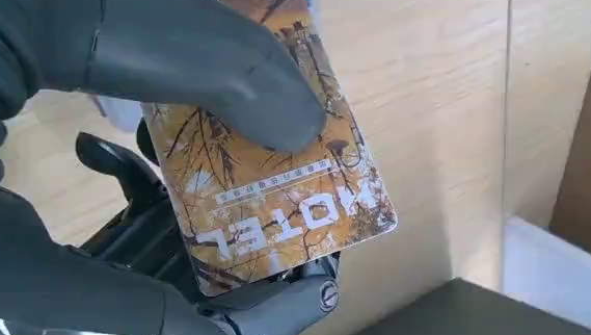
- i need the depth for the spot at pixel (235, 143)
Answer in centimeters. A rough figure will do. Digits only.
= 12
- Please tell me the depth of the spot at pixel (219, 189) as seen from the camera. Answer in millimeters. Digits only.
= 121
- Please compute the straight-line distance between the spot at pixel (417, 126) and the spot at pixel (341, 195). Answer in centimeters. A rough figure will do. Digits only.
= 26
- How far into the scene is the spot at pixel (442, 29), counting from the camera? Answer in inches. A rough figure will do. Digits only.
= 13
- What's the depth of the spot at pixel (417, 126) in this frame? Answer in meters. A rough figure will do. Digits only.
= 0.37
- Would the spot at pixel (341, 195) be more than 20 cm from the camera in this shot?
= nope
